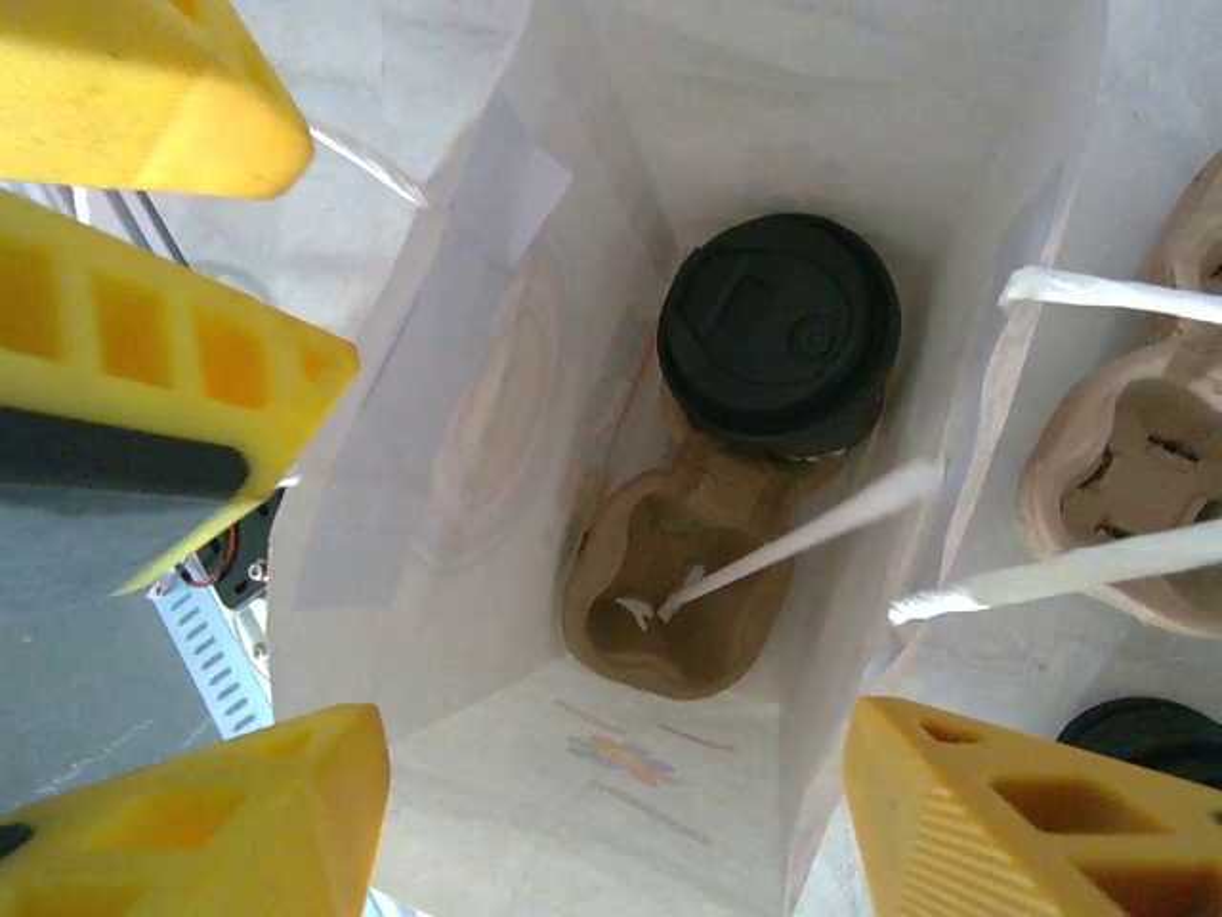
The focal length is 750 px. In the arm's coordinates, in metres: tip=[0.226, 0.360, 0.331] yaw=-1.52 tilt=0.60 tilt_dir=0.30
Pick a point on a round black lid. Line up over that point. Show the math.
Round black lid: at (779, 329)
Going straight down, the gripper lands at: (712, 599)
Error right in the image ~ 0.032 m
Error up in the image ~ 0.101 m
Image right, in the arm's axes = (cos(yaw), sin(yaw)) = (cos(-1.52), sin(-1.52)) = (0.051, -0.999)
Image up, in the arm's axes = (-sin(yaw), cos(yaw)) = (0.999, 0.051)
Move = error right * image right + error up * image up = 0.032 * (0.051, -0.999) + 0.101 * (0.999, 0.051) = (0.103, -0.027) m
Target = tip + move = (0.226, 0.360) + (0.103, -0.027) = (0.329, 0.333) m
Distance to move = sqrt(0.103**2 + (-0.027)**2) = 0.106 m
Lined up before the move (within 0.02 m)? 0.106 >= 0.02, so no
